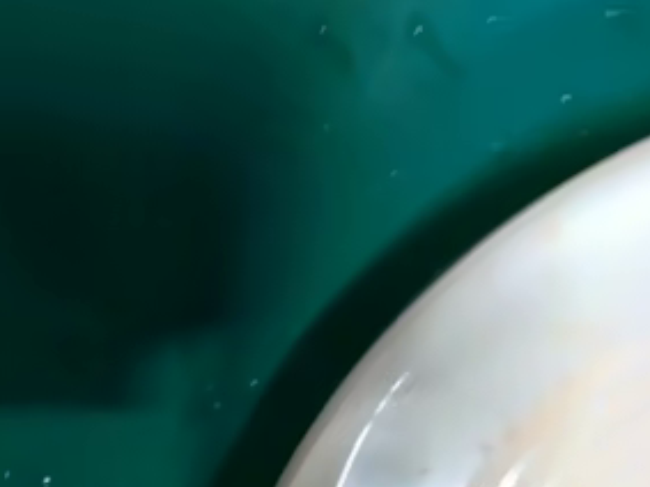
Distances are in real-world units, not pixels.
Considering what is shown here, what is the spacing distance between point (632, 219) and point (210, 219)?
6.2 centimetres

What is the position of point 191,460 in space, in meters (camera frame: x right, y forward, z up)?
(-0.021, 0.117, -0.034)

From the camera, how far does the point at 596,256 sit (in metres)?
0.11

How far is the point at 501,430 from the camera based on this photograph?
0.11 m

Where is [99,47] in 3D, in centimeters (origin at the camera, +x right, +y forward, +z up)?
(-3.1, 10.2, 2.7)

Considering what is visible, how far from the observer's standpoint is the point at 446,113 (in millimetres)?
109

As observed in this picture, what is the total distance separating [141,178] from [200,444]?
0.139 feet

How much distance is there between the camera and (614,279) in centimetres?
11.2

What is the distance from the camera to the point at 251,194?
0.11m

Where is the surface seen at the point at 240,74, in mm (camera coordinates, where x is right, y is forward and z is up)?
(-12, 106, 24)

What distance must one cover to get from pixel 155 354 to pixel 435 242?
1.80 inches

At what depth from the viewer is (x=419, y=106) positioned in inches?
4.29

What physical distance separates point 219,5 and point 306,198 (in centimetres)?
2.9

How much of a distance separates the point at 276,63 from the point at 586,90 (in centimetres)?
4.6

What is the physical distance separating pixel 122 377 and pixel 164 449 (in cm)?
1.4

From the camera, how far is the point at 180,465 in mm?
117

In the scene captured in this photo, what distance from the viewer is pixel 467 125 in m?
0.11

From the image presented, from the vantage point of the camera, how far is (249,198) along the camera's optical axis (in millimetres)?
110
